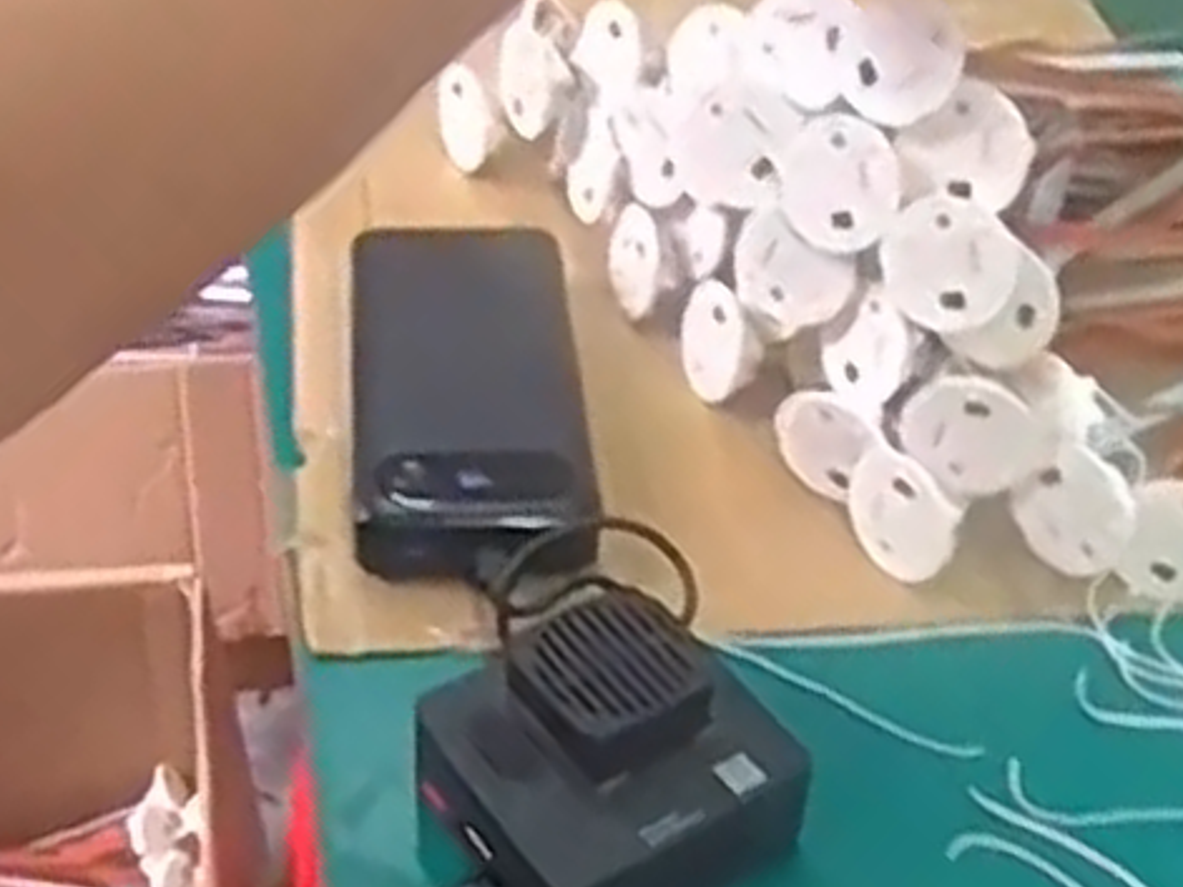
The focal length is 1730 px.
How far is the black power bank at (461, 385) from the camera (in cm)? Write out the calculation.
Edge pixels: (479, 229), (479, 586)
Physical size ≈ 11.4 cm
Size in pixels = 586 − 229 = 357 px
Depth = focal length × physical size / size in pixels = 1730 × 11.4 / 357 = 55.2 cm
